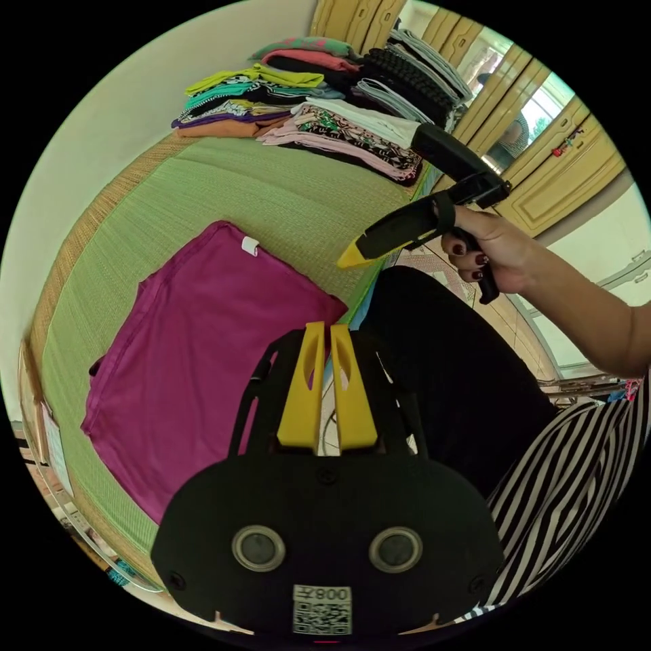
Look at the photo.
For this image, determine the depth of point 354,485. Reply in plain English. About 4.4cm from the camera.
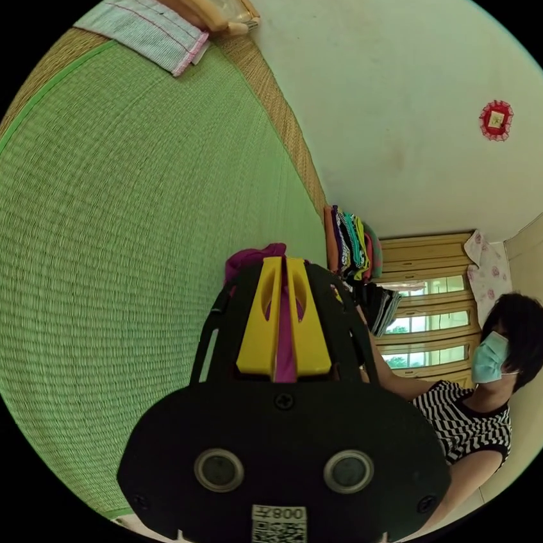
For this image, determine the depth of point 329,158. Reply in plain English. About 112.3cm from the camera.
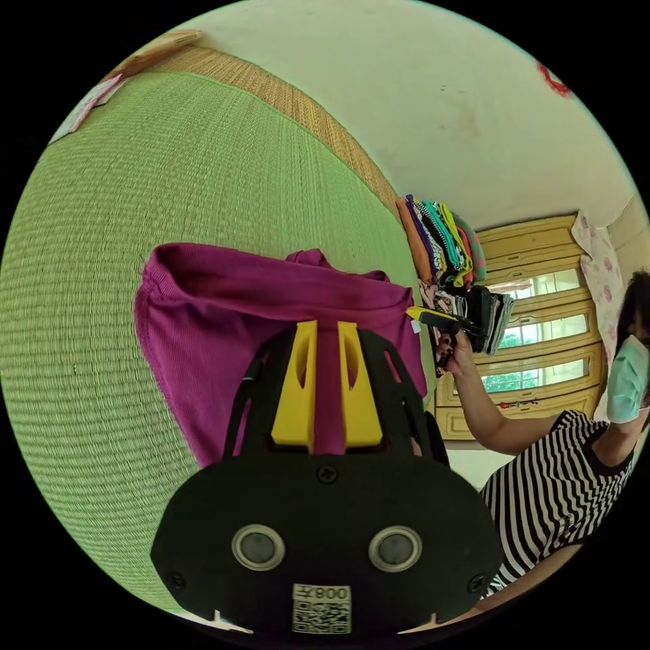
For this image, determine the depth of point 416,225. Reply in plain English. About 99.2cm from the camera.
